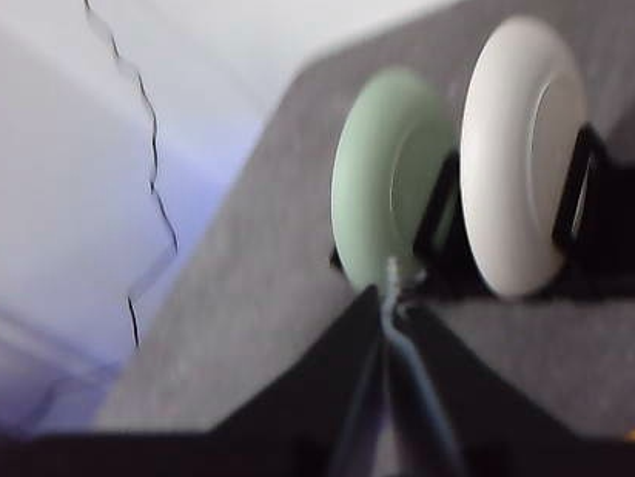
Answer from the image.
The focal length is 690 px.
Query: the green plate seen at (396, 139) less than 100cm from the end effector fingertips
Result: Yes
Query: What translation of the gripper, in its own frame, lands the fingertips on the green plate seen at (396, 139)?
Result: Right by 0.6cm, down by 10.2cm, forward by 39.5cm
